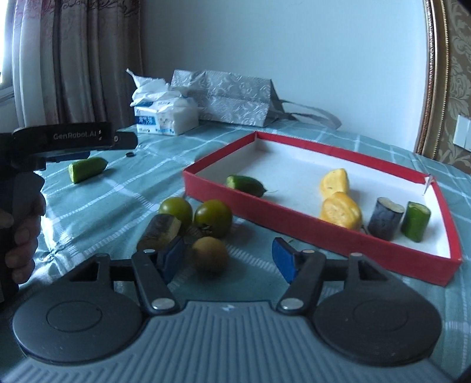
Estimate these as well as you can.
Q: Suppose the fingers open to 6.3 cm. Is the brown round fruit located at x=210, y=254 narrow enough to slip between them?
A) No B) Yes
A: B) Yes
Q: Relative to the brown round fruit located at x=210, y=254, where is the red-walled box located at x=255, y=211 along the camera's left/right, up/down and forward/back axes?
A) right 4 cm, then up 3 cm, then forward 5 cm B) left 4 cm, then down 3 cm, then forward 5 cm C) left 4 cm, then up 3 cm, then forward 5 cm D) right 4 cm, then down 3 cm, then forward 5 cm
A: A) right 4 cm, then up 3 cm, then forward 5 cm
